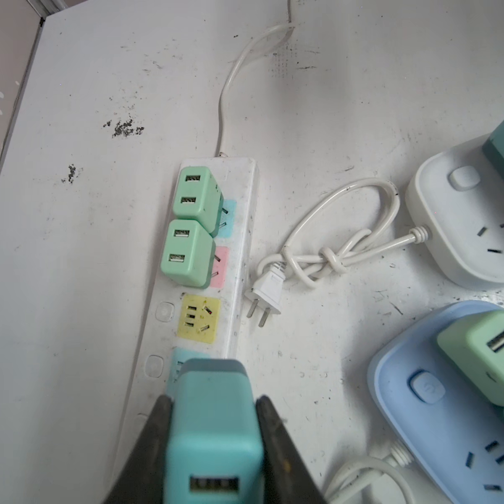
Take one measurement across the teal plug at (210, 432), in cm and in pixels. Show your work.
Real span ≈ 2.3 cm
Edge pixels: (170, 430), (261, 435)
Span in the image = √((261 - 170)² + (435 - 430)²) = 91 px
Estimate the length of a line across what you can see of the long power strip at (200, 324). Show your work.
Real span ≈ 8.0 cm
Edge pixels: (148, 312), (237, 333)
Span in the image = √((237 - 148)² + (333 - 312)²) = 91 px
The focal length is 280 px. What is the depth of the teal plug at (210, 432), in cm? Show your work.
Depth = focal length · real span / span in the image = 280 · 2.3 / 91 = 7.1 cm
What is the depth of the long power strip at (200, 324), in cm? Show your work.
Depth = focal length · real span / span in the image = 280 · 8.0 / 91 = 24.6 cm
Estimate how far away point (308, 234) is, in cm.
25.6
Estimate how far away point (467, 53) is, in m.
0.26
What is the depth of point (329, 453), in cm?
20.5
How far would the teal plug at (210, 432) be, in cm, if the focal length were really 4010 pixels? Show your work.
Depth = focal length · real span / span in the image = 4010 · 2.3 / 91 = 101.4 cm
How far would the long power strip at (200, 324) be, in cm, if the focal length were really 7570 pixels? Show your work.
Depth = focal length · real span / span in the image = 7570 · 8.0 / 91 = 665.5 cm
